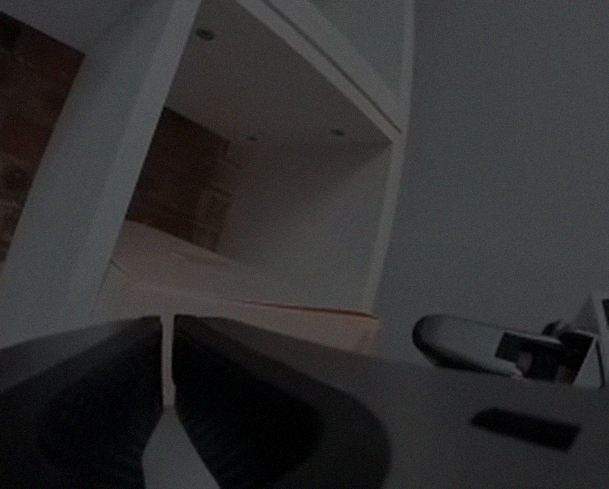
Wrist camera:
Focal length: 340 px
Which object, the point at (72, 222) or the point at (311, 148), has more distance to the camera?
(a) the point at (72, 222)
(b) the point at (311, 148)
(b) the point at (311, 148)
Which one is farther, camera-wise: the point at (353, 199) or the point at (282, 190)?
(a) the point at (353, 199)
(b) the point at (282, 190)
(b) the point at (282, 190)
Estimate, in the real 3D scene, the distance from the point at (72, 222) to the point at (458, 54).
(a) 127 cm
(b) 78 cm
(b) 78 cm
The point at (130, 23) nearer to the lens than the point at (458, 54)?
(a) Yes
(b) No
(a) Yes
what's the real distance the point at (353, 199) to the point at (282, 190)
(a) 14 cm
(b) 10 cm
(b) 10 cm
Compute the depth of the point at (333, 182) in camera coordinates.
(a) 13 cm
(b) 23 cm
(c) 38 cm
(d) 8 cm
(c) 38 cm
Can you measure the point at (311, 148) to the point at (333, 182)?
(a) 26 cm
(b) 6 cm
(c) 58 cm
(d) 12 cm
(b) 6 cm
